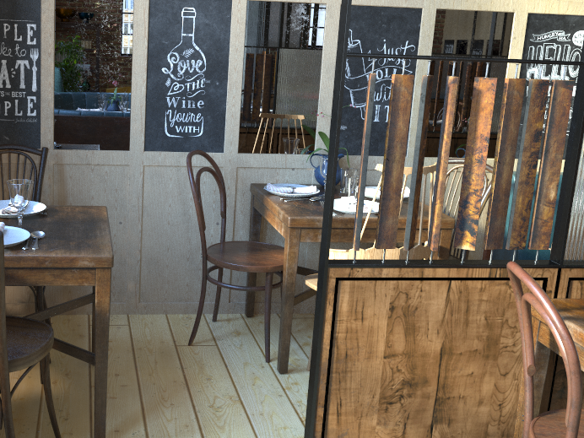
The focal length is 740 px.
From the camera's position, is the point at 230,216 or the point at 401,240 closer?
the point at 401,240

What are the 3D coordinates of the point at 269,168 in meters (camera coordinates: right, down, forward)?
(-0.12, -0.26, 3.91)

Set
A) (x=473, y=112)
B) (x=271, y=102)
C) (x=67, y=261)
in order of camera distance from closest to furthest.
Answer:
(x=473, y=112)
(x=67, y=261)
(x=271, y=102)

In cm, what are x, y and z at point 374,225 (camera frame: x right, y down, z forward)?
(35, 3, 330)

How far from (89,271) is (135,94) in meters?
1.43

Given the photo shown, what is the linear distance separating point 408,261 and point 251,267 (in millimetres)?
1239

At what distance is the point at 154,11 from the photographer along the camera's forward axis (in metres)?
3.56

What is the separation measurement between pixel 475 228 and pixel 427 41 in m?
1.94

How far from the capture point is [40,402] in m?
2.88

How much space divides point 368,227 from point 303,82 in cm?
96

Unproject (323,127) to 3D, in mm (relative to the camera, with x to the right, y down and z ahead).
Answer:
(159, -478, 3927)

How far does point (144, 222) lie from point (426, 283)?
1.91m

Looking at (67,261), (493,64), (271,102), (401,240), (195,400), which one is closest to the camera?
(67,261)

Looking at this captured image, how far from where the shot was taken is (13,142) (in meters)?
3.52

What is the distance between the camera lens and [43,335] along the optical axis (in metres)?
2.42

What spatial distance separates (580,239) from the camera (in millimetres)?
2416

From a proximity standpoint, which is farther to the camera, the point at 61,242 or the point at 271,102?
the point at 271,102

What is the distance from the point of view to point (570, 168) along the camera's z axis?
7.65 ft

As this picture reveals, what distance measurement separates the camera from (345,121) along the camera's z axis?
396cm

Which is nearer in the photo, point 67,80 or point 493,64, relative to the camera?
point 67,80

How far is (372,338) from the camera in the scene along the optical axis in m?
2.28

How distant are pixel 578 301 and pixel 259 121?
1912 mm

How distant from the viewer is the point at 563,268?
2389 mm
